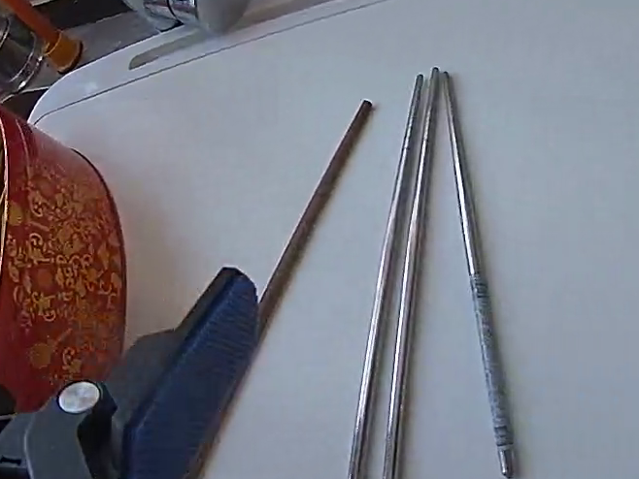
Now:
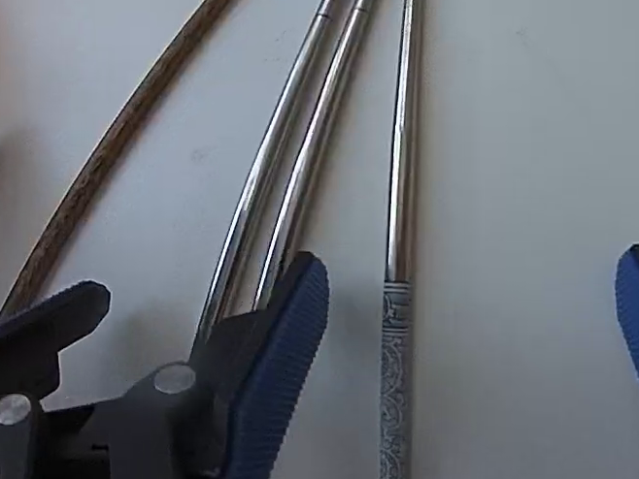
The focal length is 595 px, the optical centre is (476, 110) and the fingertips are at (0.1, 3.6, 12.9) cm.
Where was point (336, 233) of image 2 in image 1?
[438, 275]
